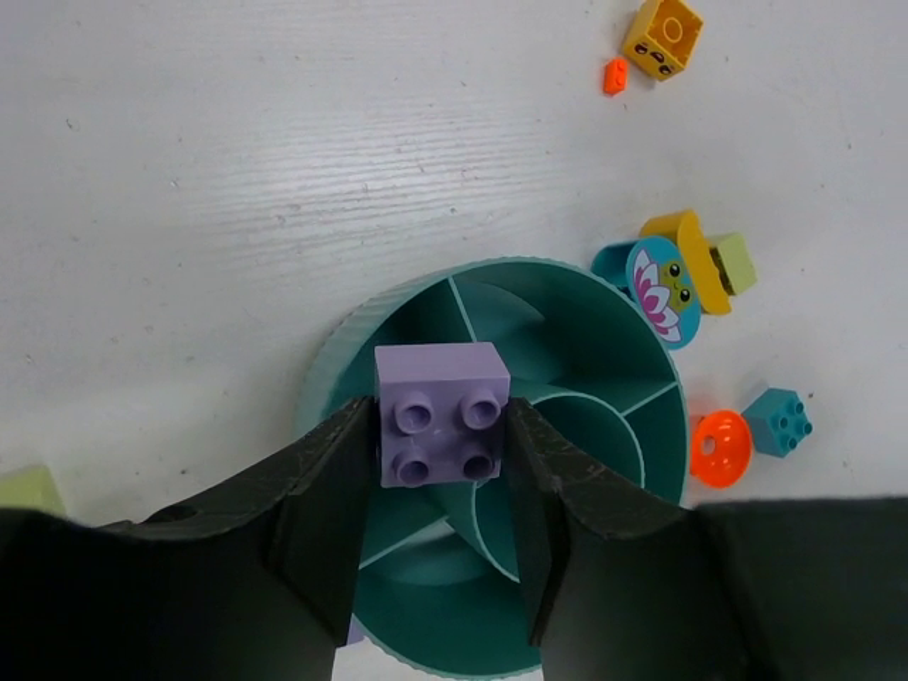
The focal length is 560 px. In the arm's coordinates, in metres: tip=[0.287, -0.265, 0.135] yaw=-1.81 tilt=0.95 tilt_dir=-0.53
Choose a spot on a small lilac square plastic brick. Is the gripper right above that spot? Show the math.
Small lilac square plastic brick: pixel (443, 393)
Where the gripper would land: (436, 408)
Error right in the picture ≈ -0.003 m
Error up in the picture ≈ 0.005 m
Picture right, in the arm's axes = (cos(yaw), sin(yaw)) = (cos(-1.81), sin(-1.81)) = (-0.237, -0.972)
Picture up, in the arm's axes = (-sin(yaw), cos(yaw)) = (0.972, -0.237)
Move = error right × picture right + error up × picture up = -0.003 × (-0.237, -0.972) + 0.005 × (0.972, -0.237) = (0.006, 0.002) m
Goal = tip + move = (0.287, -0.265) + (0.006, 0.002) = (0.293, -0.263) m
Length of the move = √(0.006² + 0.002²) = 0.006 m
Lined up (within 0.02 m)? 0.006 < 0.02, so yes
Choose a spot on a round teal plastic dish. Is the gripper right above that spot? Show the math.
Round teal plastic dish: pixel (440, 603)
Where the gripper would land: (436, 408)
Error right in the picture ≈ 0.023 m
Error up in the picture ≈ -0.083 m
Picture right, in the arm's axes = (cos(yaw), sin(yaw)) = (cos(-1.81), sin(-1.81)) = (-0.237, -0.972)
Picture up, in the arm's axes = (-sin(yaw), cos(yaw)) = (0.972, -0.237)
Move = error right × picture right + error up × picture up = 0.023 × (-0.237, -0.972) + (-0.083) × (0.972, -0.237) = (-0.086, -0.003) m
Goal = tip + move = (0.287, -0.265) + (-0.086, -0.003) = (0.201, -0.268) m
Length of the move = √((-0.086)² + (-0.003)²) = 0.086 m
Lined up (within 0.02 m)? 0.086 ≥ 0.02, so no
